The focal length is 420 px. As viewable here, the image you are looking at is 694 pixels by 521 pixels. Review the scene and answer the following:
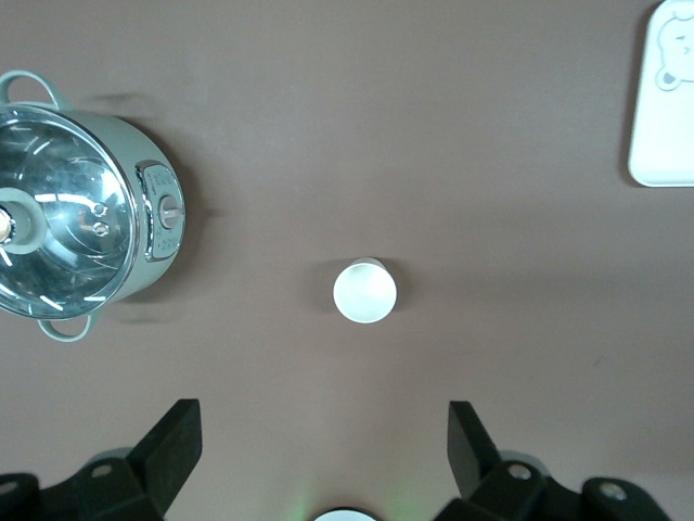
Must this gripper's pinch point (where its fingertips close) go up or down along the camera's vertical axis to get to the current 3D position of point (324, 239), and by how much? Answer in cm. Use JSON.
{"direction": "up", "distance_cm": 9.8}

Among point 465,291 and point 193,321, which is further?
point 193,321

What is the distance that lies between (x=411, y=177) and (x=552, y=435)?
44.3cm

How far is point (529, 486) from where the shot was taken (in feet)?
0.323

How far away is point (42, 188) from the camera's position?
53.3 centimetres

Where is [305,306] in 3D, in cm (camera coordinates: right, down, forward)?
(-6.6, 6.0, 61.4)

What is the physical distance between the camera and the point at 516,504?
9.2 centimetres

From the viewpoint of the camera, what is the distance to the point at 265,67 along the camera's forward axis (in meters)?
0.544

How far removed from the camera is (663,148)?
1.744 feet

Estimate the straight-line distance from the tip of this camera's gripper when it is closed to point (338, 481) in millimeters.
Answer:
586

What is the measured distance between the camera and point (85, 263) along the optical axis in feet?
1.786

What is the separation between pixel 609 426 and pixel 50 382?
0.872m

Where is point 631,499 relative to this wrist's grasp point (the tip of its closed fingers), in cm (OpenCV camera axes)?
(7.2, -1.0, -7.2)

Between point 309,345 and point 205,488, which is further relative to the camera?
point 205,488

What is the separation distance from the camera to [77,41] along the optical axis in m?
0.552

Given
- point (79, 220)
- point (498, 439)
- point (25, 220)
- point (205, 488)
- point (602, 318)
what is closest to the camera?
point (25, 220)

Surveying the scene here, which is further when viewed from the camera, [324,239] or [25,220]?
[324,239]

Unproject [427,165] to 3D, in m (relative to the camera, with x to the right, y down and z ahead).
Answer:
(0.103, -0.132, 0.558)

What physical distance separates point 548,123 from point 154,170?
0.495 meters

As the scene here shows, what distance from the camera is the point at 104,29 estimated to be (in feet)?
1.792

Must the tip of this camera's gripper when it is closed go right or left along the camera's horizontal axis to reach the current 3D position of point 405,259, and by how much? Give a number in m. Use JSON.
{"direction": "right", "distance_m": 0.086}

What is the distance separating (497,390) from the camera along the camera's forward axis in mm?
622

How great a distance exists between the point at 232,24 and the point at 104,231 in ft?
1.027

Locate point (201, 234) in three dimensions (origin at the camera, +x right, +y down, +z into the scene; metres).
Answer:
(-0.214, -0.043, 0.600)

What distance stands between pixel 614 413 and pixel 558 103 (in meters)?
0.451

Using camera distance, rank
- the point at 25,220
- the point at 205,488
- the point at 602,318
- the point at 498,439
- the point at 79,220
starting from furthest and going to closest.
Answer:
1. the point at 205,488
2. the point at 498,439
3. the point at 602,318
4. the point at 79,220
5. the point at 25,220

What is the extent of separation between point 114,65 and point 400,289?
49.1 cm
